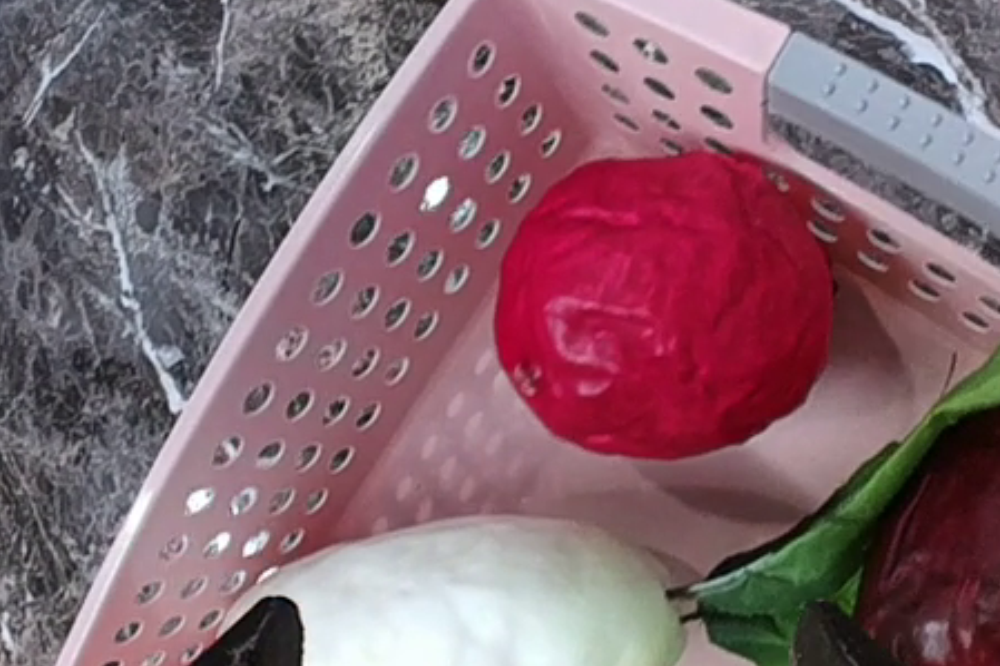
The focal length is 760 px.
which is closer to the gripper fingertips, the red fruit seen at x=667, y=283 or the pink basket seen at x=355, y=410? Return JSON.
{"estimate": "red fruit"}

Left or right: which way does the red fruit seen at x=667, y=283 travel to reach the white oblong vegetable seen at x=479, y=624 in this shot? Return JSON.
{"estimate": "left"}

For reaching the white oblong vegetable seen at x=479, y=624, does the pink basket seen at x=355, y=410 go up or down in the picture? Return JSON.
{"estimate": "down"}

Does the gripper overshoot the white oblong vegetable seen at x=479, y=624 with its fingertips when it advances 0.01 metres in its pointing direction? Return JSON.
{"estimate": false}

